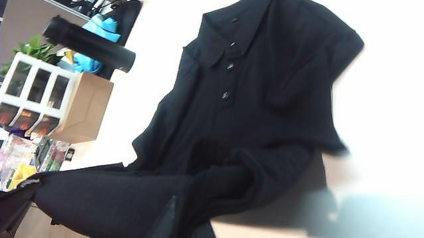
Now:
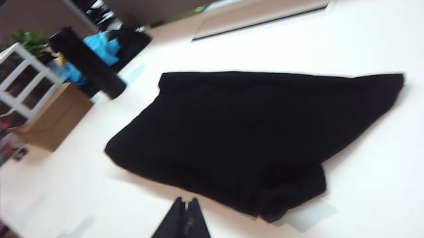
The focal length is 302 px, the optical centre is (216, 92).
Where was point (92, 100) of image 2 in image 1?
[111, 80]
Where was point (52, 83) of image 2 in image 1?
[67, 79]
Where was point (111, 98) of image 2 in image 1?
[126, 72]
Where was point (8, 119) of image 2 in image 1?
[42, 125]
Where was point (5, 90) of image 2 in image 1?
[27, 99]
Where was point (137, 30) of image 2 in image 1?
[126, 0]
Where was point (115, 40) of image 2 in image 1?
[109, 19]
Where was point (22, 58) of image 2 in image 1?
[30, 65]
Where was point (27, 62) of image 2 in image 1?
[36, 67]
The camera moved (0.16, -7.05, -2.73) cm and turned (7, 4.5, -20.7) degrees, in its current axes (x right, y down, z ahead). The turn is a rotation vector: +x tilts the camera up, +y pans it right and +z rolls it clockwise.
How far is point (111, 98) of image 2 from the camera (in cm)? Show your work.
Same point in image 1: (126, 72)
Lens distortion: small
Without the rotation = (126, 72) rotated by (-7, -4.5, 20.7) degrees = (107, 73)
Shift in y = 73 − 98 = -25 px
Pixels from centre = 73 − 92 = -19 px
Depth = (focal length × move down − pixels from centre × move ahead) / shift = (302 × (-7.05) − (-19) × (-2.73)) / (-25) = (-2129.1 − 51.87) / (-25) = -2180.97 / (-25) = 87.2 cm
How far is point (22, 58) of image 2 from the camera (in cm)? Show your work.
Same point in image 1: (30, 65)
Lens distortion: small
Without the rotation = (30, 65) rotated by (-7, -4.5, 20.7) degrees = (16, 30)
Shift in y = 30 − 58 = -28 px
Pixels from centre = 30 − 92 = -62 px
Depth = (focal length × move down − pixels from centre × move ahead) / shift = (302 × (-7.05) − (-62) × (-2.73)) / (-28) = (-2129.1 − 169.26) / (-28) = -2298.36 / (-28) = 82.1 cm
